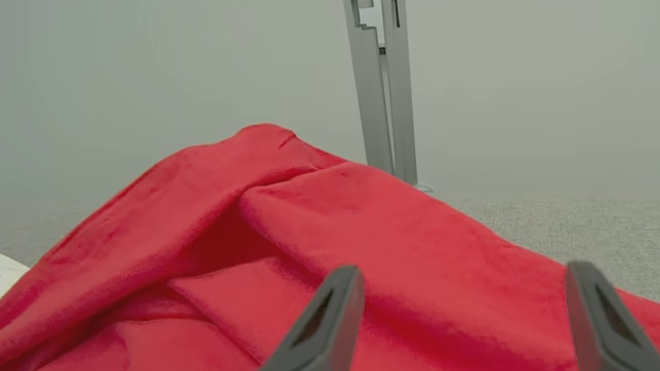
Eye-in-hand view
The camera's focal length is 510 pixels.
1. I want to know how far the surface at [488, 359] is from the camera. Round it.
20 cm
2. What's the distance from my viewpoint to the garment at [425, 282]? Round it.
24 cm
3. Of the two, the surface at [45, 62] and the surface at [432, 246], which is closest to the camera?
The surface at [432, 246]
4. Report the depth value at the surface at [271, 93]. Round it.
78 cm
5. Need depth of the surface at [31, 149] from the camera. Round it.
94 cm
6. Nearer to camera: the surface at [215, 314], or the surface at [0, 156]?
The surface at [215, 314]
